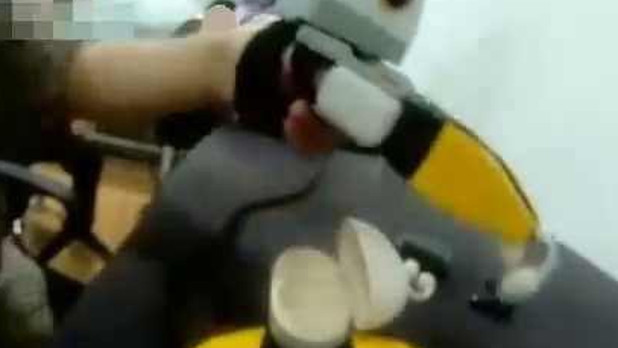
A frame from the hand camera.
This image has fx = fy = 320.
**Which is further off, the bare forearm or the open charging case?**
the bare forearm

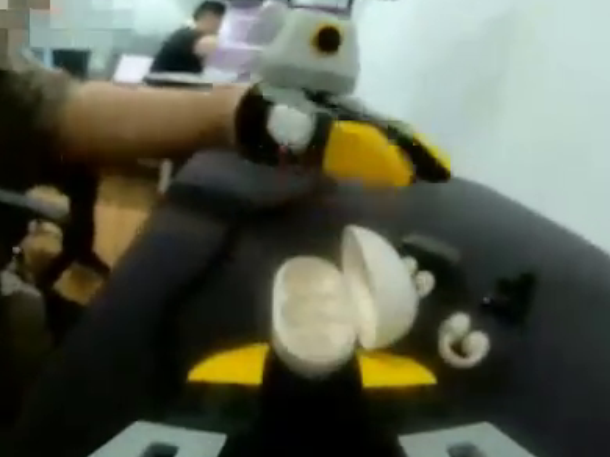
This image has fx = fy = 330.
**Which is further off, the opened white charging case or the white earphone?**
the white earphone

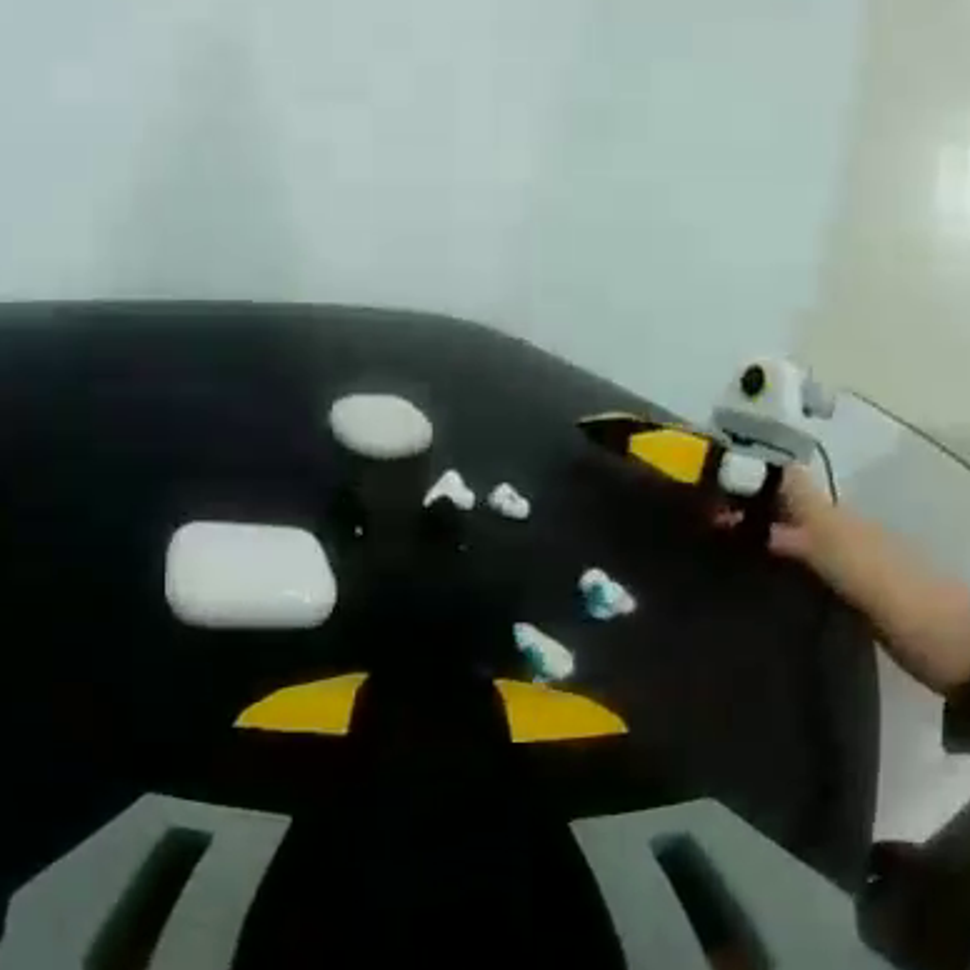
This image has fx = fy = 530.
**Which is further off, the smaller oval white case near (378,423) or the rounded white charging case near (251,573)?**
the smaller oval white case

